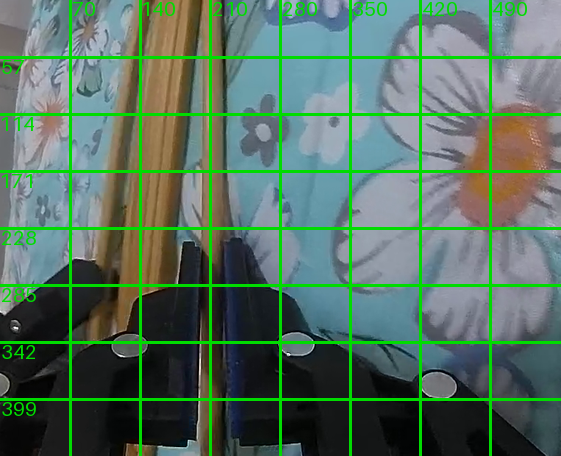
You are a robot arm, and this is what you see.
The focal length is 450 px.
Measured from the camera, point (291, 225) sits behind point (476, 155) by 1.2 in.
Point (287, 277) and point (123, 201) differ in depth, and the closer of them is point (287, 277).
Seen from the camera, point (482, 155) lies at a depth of 3.0 in.
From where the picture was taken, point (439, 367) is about 3.2 in away.
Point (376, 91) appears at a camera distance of 3.6 in.
